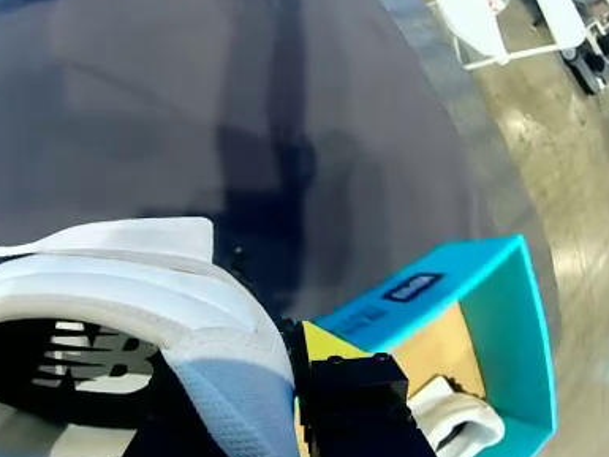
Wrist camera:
Q1. What distance separates the surface at x=511, y=111 from the camera? Answer in a sentence.
A1. From the viewpoint of this photo, the surface at x=511, y=111 is 1607 millimetres away.

Q2. Judging from the image, how far is the surface at x=326, y=193 from the surface at x=75, y=182? Answer in a sentence.
A2. The straight-line distance between the surface at x=326, y=193 and the surface at x=75, y=182 is 290 millimetres.

Q3. The surface at x=326, y=193 or the surface at x=522, y=45: which one is farther away from the camera? Answer in a sentence.
A3. Comparing the surface at x=326, y=193 with the surface at x=522, y=45, the object at greater depth is the surface at x=522, y=45.

